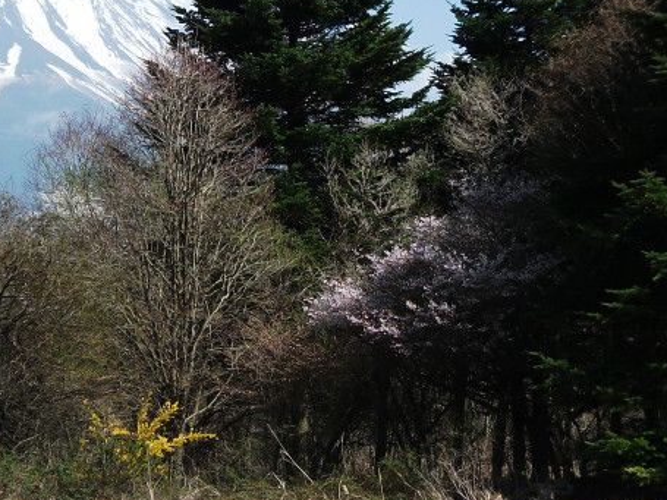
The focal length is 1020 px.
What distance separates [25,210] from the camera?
1205 inches

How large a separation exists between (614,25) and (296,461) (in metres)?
10.8

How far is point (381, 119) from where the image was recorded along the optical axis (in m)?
27.4

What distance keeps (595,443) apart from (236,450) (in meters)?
8.72

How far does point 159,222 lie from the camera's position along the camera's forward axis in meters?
22.6

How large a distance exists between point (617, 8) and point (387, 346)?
7874 millimetres

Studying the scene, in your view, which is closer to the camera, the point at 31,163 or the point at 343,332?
the point at 343,332

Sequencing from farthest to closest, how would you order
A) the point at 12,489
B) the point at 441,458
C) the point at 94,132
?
the point at 94,132 → the point at 441,458 → the point at 12,489

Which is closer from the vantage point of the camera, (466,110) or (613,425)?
(613,425)

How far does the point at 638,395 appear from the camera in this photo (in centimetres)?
1628

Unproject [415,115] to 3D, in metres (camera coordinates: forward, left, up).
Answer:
(27.05, -2.11, 3.53)

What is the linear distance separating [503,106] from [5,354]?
47.8ft

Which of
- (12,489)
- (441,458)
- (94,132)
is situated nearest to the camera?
(12,489)

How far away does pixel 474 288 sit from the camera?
19.7 metres

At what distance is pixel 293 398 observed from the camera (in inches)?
891

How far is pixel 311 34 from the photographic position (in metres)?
27.1

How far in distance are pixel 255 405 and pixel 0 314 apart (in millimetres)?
9047

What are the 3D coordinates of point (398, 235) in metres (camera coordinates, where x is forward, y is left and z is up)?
(23.97, -1.47, 0.34)

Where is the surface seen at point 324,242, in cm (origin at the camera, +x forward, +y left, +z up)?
(2504, 24, 18)

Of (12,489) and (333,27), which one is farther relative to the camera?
(333,27)

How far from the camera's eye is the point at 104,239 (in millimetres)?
24282

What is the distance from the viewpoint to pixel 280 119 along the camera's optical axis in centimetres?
2660

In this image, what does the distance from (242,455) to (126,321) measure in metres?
4.06
